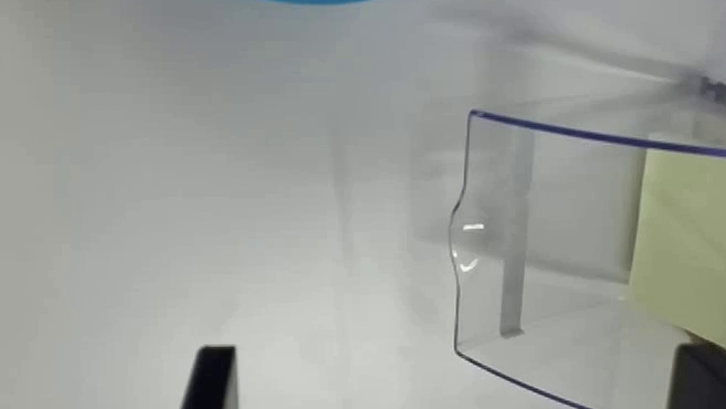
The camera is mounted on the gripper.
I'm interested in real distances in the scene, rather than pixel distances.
The point at (337, 397) lies at a distance from the point at (690, 128) of about 210 mm.
By my estimate, the point at (690, 128) is 360 mm from the camera.
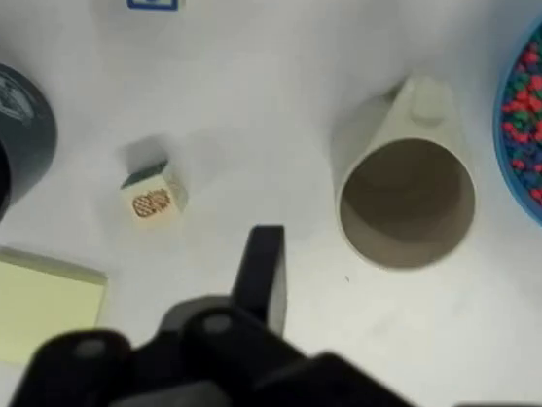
The point at (370, 226) lies at a distance from the point at (319, 259) of about 80 mm.
By my estimate, the point at (11, 93) is 435 mm from the camera.
